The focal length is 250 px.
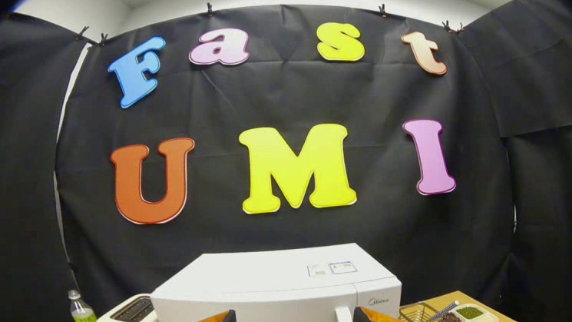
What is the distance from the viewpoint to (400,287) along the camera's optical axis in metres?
0.28

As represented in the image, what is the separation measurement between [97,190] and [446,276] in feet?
4.15

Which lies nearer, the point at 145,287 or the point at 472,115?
the point at 145,287

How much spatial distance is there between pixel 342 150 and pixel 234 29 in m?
0.71

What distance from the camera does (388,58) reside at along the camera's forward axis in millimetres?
869

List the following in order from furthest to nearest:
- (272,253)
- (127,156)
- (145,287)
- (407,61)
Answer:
(407,61)
(127,156)
(145,287)
(272,253)

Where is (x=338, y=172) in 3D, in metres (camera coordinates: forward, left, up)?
(0.755, -0.163, -0.038)

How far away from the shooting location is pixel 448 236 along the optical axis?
0.68 meters

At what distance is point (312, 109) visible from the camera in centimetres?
80.6

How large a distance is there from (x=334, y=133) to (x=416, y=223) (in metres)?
0.43

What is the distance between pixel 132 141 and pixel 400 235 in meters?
0.95

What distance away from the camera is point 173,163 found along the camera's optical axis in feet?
2.34

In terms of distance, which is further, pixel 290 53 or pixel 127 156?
pixel 290 53

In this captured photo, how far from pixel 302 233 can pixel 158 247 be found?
1.492 feet

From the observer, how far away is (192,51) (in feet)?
2.72

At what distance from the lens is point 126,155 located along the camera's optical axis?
69.2 centimetres

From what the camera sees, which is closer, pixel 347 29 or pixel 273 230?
pixel 273 230

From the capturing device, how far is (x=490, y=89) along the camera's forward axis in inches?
28.91

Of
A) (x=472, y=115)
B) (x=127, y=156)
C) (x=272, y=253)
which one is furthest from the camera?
(x=472, y=115)

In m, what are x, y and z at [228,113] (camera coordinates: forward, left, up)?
(0.784, 0.188, 0.182)

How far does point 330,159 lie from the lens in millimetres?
764

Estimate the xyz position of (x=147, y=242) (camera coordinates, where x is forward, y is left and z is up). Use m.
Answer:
(0.633, 0.436, -0.263)

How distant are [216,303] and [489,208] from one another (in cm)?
97.1
